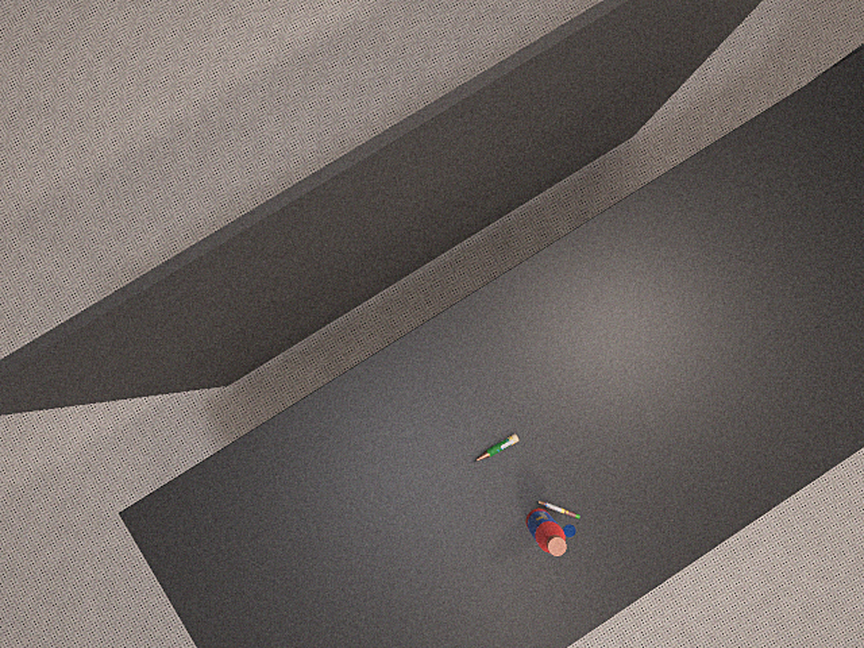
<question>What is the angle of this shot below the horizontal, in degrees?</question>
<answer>86 degrees</answer>
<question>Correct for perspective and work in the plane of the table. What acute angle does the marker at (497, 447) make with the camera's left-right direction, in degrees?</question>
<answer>29 degrees</answer>
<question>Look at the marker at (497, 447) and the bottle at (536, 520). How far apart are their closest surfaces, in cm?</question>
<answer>12.7 cm</answer>
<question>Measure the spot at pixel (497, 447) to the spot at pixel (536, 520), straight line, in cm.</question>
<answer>14.4 cm</answer>
